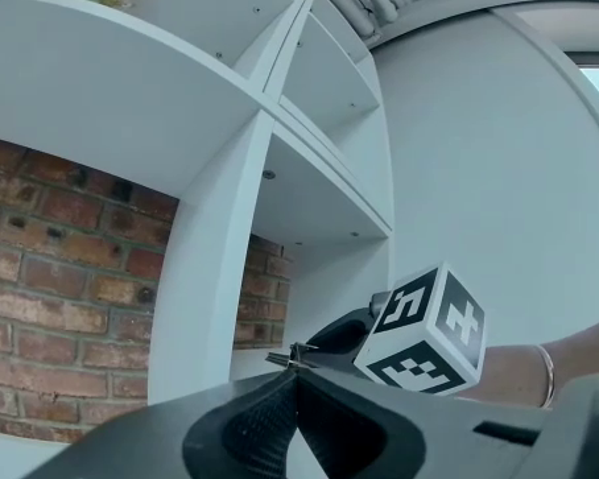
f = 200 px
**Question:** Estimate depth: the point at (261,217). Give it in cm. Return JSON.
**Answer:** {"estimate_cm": 31.4}

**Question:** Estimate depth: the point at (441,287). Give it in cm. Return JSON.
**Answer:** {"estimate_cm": 11.4}

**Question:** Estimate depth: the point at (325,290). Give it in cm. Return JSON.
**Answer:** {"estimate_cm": 37.3}

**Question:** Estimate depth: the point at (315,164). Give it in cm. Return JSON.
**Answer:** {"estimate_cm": 19.3}

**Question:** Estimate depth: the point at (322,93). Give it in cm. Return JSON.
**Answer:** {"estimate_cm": 42.6}

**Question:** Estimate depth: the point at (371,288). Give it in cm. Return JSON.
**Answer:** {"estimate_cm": 31.4}

